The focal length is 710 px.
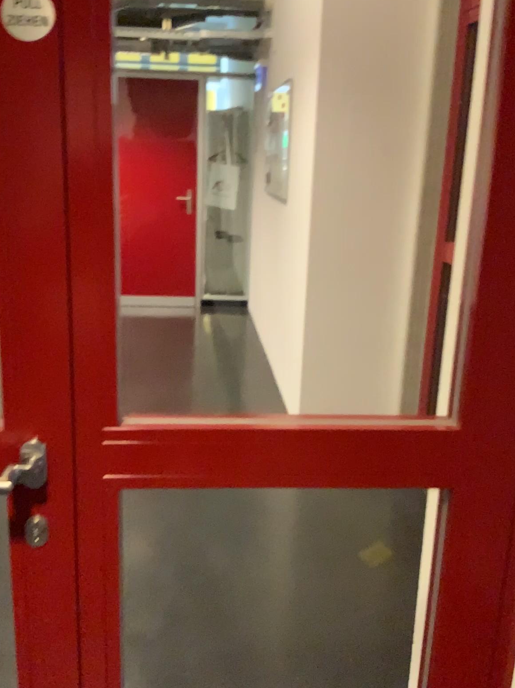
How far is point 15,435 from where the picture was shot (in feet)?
3.13

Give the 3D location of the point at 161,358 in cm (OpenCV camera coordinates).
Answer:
(-29, 4, 215)

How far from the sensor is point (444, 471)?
1033 mm

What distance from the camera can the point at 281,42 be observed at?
450cm

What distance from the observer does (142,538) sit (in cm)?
279

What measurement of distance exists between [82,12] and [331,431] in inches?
24.5

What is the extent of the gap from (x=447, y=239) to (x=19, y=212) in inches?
112

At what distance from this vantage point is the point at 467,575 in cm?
108

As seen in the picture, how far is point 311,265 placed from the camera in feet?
12.1

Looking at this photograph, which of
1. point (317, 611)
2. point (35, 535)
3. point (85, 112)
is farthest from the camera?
point (317, 611)

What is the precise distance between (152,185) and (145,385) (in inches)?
23.1

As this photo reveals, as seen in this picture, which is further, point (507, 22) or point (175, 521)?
point (175, 521)

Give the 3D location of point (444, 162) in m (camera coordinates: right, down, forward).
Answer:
(0.89, -0.86, 3.39)

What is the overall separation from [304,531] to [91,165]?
2295 millimetres

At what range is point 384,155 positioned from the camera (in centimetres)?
357

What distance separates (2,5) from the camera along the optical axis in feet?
2.70

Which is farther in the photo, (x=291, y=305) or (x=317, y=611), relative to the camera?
(x=291, y=305)

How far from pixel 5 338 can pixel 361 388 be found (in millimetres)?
3074

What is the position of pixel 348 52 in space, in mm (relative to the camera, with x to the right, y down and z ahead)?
(433, -1393, 3415)

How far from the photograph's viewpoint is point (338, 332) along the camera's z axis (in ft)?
12.4

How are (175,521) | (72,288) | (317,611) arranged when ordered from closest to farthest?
(72,288) < (317,611) < (175,521)

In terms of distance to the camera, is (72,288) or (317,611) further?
(317,611)

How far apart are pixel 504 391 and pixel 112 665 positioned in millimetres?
701
